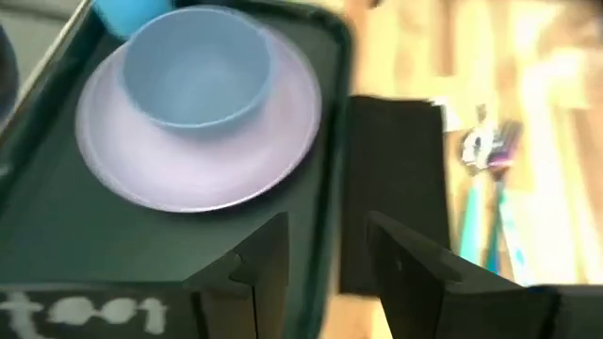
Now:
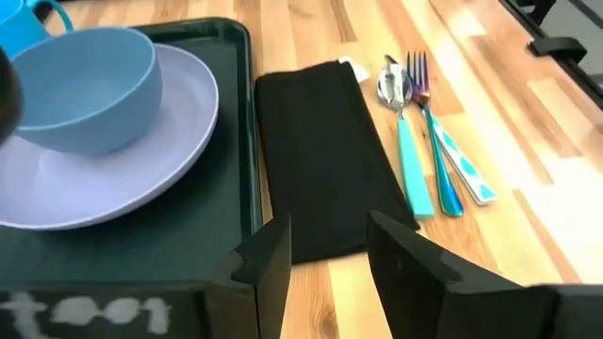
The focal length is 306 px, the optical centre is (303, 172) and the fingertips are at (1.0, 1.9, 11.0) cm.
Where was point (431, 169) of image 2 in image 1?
[485, 243]
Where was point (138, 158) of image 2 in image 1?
[231, 154]
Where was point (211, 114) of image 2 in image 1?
[306, 129]
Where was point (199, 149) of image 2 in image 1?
[286, 172]
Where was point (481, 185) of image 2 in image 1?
[525, 275]
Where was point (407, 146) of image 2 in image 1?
[471, 214]
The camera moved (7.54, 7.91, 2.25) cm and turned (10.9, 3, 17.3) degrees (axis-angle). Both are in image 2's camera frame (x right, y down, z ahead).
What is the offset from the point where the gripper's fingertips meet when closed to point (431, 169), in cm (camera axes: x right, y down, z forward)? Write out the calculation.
Match in image 1: (485, 243)
Lens distortion: small
With the camera's turn undone = (485, 243) rotated by (-10.9, -3, -17.3) degrees = (493, 246)
Shift in y = 246 - 169 = 77 px
Pixels from centre = 246 - 172 = 74 px
Depth = (focal length × move down - pixels from centre × move ahead) / shift = (306 × 7.91 - 74 × 2.25) / 77 = (2420.46 - 166.5) / 77 = 2253.96 / 77 = 29.3 cm
Right of the camera = (x - centre x) × depth / focal length = (431 - 303) × 29.3 / 306 = 12.3 cm
Down from the camera = (y - centre y) × depth / focal length = (169 - 172) × 29.3 / 306 = -0.3 cm
Offset = (right, down, depth) - fingertips = (12.3, -0.3, 29.3) - (1.0, 1.9, 11.0) = (11.3, -2.2, 18.3) cm
Between the fingers? no
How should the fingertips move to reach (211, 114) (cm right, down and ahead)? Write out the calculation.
Match in image 1: (306, 129)
Lens distortion: small
With the camera's turn undone = (306, 129) rotated by (-10.9, -3, -17.3) degrees = (286, 190)
Shift in y = 190 - 114 = 76 px
Pixels from centre = 190 - 172 = 18 px
Depth = (focal length × move down - pixels from centre × move ahead) / shift = (306 × 7.91 - 18 × 2.25) / 76 = (2420.46 - 40.5) / 76 = 2379.96 / 76 = 31.3 cm
Right of the camera = (x - centre x) × depth / focal length = (211 - 303) × 31.3 / 306 = -9.4 cm
Down from the camera = (y - centre y) × depth / focal length = (114 - 172) × 31.3 / 306 = -5.9 cm
Offset = (right, down, depth) - fingertips = (-9.4, -5.9, 31.3) - (1.0, 1.9, 11.0) = (-10.4, -7.8, 20.3) cm
Between the fingers? no
